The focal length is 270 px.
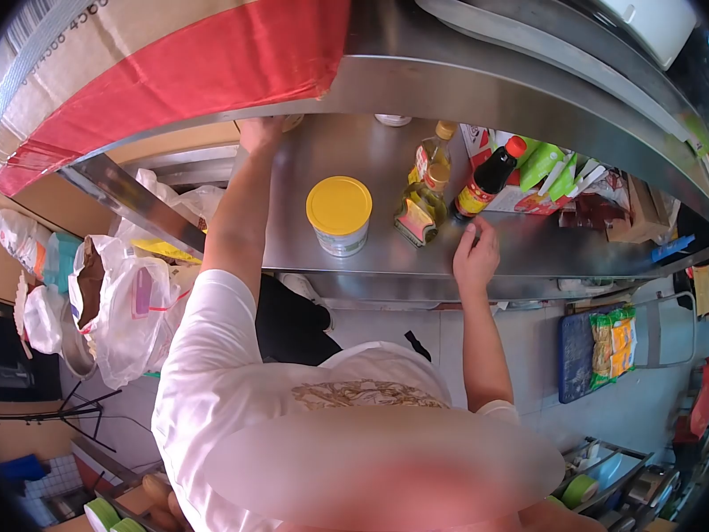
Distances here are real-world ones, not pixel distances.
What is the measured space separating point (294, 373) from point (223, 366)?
0.584 feet

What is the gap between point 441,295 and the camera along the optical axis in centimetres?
98.5

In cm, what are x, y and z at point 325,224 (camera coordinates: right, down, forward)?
(-4.5, -6.3, 41.1)

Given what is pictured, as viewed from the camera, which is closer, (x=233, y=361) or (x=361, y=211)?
(x=233, y=361)

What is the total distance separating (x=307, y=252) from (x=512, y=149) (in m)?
0.503

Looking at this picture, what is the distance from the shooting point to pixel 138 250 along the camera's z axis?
2.092 feet

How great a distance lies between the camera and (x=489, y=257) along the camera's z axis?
0.451 m

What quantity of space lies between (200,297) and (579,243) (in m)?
0.924

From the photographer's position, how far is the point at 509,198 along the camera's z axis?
0.486m

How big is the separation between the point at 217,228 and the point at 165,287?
0.338 meters

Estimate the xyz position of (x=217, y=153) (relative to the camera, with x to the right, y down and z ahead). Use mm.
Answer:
(-492, -397, 825)

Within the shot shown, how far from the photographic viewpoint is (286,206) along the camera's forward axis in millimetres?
661

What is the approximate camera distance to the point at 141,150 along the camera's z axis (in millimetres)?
761

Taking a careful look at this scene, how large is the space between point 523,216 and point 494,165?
0.261m

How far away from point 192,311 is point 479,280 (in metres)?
0.455

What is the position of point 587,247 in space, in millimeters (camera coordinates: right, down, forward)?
(719, -50, 611)

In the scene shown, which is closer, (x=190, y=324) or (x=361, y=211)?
(x=190, y=324)

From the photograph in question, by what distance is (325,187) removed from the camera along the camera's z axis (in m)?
0.416

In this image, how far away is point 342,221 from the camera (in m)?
0.412

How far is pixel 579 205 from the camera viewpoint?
17.85 inches
